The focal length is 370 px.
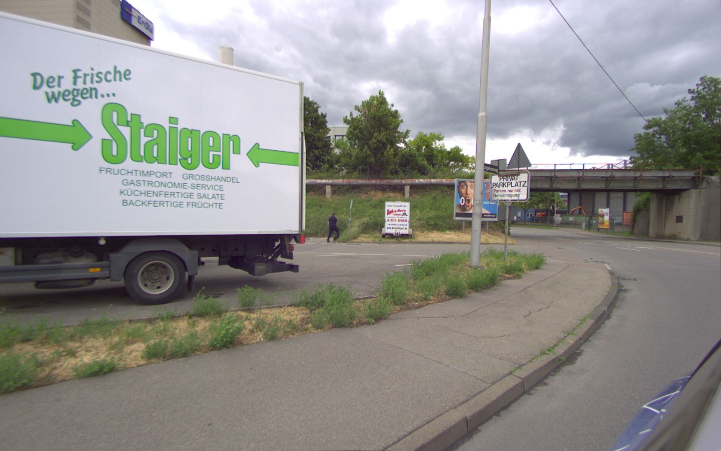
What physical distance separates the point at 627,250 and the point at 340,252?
1579cm

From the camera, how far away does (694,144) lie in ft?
135

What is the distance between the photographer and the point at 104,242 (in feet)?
18.7

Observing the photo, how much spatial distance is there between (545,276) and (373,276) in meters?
4.50

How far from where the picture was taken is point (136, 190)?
5.21m

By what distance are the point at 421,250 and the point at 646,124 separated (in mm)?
40036

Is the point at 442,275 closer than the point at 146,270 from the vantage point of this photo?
No

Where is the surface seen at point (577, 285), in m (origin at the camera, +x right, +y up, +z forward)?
(4.89, -1.37, 8.21)

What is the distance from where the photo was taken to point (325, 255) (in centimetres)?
1309

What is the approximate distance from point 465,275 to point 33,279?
23.1ft

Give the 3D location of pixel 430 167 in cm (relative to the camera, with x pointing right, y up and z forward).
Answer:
(839, 585, 4212)

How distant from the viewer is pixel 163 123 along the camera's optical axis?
212 inches

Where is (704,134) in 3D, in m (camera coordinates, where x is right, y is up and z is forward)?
(36.85, 8.81, 39.38)

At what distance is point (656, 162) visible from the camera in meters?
40.0

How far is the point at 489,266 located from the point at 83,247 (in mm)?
8265

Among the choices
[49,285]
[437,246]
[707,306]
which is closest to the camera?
[49,285]

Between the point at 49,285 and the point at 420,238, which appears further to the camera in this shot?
the point at 420,238

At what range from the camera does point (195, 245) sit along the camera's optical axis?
20.4 feet

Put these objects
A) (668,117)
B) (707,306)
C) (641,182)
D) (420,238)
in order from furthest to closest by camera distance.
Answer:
(668,117) > (641,182) > (420,238) > (707,306)

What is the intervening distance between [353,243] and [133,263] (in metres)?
14.9

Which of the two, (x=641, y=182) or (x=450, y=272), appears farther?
(x=641, y=182)

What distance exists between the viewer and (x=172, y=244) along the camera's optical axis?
5538 mm

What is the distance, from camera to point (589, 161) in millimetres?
33564
